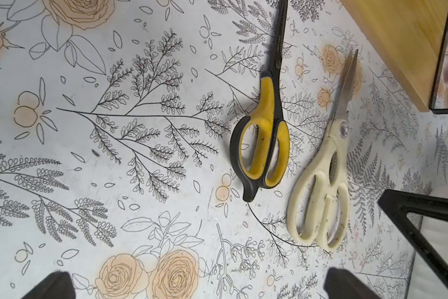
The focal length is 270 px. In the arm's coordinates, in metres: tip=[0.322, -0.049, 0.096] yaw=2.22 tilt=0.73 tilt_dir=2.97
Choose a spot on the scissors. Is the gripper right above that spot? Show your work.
Scissors: pixel (328, 197)
Spot straight below the gripper: (117, 216)
Offset right in the picture ≈ 0.202 m
Offset up in the picture ≈ -0.014 m (measured parallel to the ground, though from here the point appears above the landing spot)
Picture right, in the arm's axes = (cos(yaw), sin(yaw)) = (cos(2.22), sin(2.22)) = (-0.605, 0.797)
Picture up, in the arm's axes = (-sin(yaw), cos(yaw)) = (-0.797, -0.605)
Move = offset right × picture right + offset up × picture up = 0.202 × (-0.605, 0.797) + (-0.014) × (-0.797, -0.605) = (-0.111, 0.169) m
Target = tip + move = (0.322, -0.049) + (-0.111, 0.169) = (0.211, 0.120) m
Distance to move = √((-0.111)² + 0.169²) = 0.202 m
Lined up (within 0.02 m)? 0.202 ≥ 0.02, so no
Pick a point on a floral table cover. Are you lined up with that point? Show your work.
Floral table cover: pixel (36, 31)
Spot straight below the gripper: (117, 216)
Offset right in the picture ≈ -0.042 m
Offset up in the picture ≈ 0.096 m
Picture right, in the arm's axes = (cos(yaw), sin(yaw)) = (cos(2.22), sin(2.22)) = (-0.605, 0.797)
Picture up, in the arm's axes = (-sin(yaw), cos(yaw)) = (-0.797, -0.605)
Move = offset right × picture right + offset up × picture up = -0.042 × (-0.605, 0.797) + 0.096 × (-0.797, -0.605) = (-0.051, -0.092) m
Target = tip + move = (0.322, -0.049) + (-0.051, -0.092) = (0.271, -0.141) m
Distance to move = √((-0.051)² + (-0.092)²) = 0.105 m
Lined up (within 0.02 m)? 0.105 ≥ 0.02, so no
